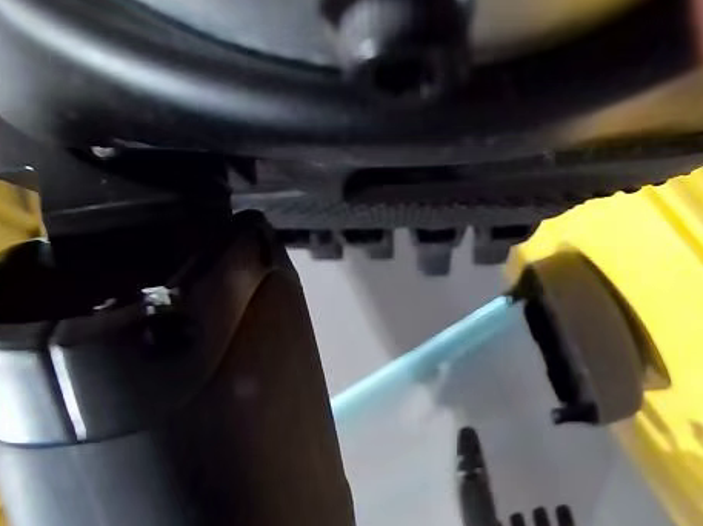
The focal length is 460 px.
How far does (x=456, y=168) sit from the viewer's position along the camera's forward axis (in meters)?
0.070

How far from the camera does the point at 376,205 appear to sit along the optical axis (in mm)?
78

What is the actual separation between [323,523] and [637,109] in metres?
0.071

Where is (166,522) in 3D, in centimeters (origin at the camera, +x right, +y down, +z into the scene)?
(-2.1, 3.0, 5.2)

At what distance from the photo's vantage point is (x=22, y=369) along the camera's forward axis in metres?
0.049

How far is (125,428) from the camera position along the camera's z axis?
0.050 m

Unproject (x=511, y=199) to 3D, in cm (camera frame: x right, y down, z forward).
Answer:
(2.5, -1.0, 7.5)

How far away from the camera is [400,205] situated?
0.255 feet

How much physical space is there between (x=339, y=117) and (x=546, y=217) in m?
0.045

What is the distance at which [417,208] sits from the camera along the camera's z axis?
7.8cm

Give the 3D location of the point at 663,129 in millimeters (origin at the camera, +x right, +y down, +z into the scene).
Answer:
(41, -17, 62)

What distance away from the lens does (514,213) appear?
7.9cm

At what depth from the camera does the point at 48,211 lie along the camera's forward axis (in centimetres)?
6.4

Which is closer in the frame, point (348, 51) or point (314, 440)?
point (348, 51)

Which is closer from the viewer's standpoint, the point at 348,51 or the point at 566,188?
the point at 348,51

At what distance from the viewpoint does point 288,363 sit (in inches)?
2.64

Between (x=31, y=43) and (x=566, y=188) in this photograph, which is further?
(x=566, y=188)

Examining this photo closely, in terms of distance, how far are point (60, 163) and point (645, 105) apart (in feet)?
0.245

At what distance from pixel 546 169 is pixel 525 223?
0.063 feet

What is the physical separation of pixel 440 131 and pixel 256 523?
0.179 feet
